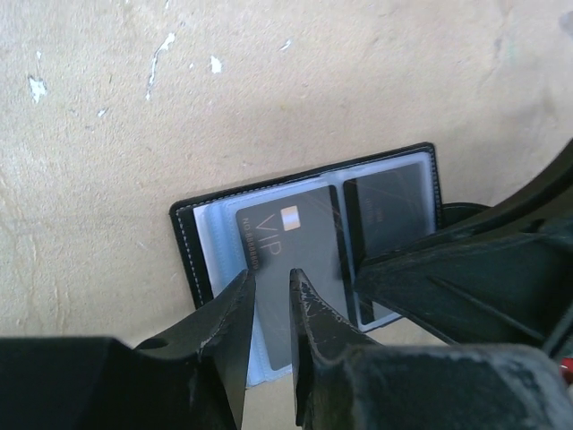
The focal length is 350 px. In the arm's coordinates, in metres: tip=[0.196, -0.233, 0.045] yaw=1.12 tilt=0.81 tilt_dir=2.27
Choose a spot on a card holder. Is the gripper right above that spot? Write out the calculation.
Card holder: pixel (183, 242)
Going straight down, the gripper lands at: (255, 265)
Offset right in the picture ≈ -0.033 m
Offset up in the picture ≈ 0.013 m
Picture right, in the arm's axes = (cos(yaw), sin(yaw)) = (cos(1.12), sin(1.12)) = (0.436, 0.900)
Picture up, in the arm's axes = (-sin(yaw), cos(yaw)) = (-0.900, 0.436)
Move = offset right × picture right + offset up × picture up = -0.033 × (0.436, 0.900) + 0.013 × (-0.900, 0.436) = (-0.026, -0.024) m
Target = tip + move = (0.196, -0.233) + (-0.026, -0.024) = (0.170, -0.257) m
Distance to move = √((-0.026)² + (-0.024)²) = 0.035 m
Lined up (within 0.02 m)? 0.035 ≥ 0.02, so no
